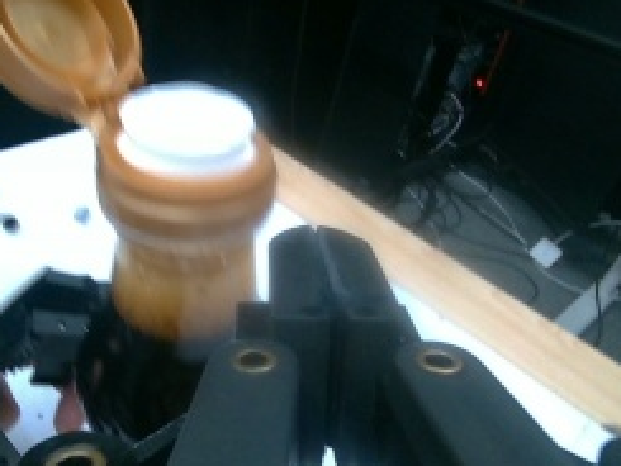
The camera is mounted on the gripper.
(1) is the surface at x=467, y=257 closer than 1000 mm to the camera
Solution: Nope
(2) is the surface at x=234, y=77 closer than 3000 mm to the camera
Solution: Yep
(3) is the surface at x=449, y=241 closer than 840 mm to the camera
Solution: Nope
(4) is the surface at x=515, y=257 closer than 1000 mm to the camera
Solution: Nope
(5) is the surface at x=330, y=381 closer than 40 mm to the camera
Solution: Nope
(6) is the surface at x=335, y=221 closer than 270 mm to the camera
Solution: Nope
